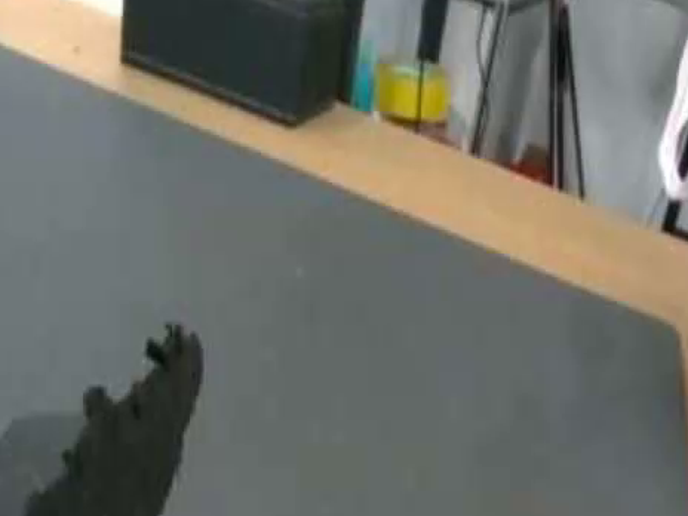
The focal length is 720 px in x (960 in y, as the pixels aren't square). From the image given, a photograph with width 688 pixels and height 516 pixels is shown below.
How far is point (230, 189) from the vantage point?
1.966 ft

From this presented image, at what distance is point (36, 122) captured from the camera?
632 millimetres

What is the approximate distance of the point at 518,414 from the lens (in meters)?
0.42

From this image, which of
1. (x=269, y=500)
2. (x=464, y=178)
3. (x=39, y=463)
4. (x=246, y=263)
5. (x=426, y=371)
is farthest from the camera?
(x=464, y=178)

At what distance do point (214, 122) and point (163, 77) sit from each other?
10.8 cm

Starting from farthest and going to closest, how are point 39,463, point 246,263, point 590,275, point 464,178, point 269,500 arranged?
1. point 464,178
2. point 590,275
3. point 246,263
4. point 269,500
5. point 39,463

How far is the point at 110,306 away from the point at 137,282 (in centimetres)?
2.8

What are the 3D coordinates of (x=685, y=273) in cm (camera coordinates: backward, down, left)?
(-68.5, 1.0, -34.2)

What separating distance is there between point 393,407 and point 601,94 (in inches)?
108.04

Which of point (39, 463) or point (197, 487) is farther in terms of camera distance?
point (197, 487)

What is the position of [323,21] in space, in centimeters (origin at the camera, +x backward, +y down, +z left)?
(-77.9, -18.2, 1.8)

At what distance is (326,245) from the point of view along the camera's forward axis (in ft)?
1.82

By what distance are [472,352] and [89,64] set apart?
19.78 inches

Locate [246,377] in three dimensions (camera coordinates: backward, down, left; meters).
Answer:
(-0.403, 0.050, 0.053)

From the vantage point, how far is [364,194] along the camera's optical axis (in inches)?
25.54

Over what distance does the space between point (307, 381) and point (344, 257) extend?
0.14m

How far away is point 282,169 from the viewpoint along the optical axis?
658 mm

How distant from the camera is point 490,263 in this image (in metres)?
0.59

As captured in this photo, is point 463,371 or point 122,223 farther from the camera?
point 122,223

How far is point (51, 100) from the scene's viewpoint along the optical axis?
0.68m

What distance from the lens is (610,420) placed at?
0.43 m

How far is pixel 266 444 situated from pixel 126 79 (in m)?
0.49

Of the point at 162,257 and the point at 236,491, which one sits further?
the point at 162,257
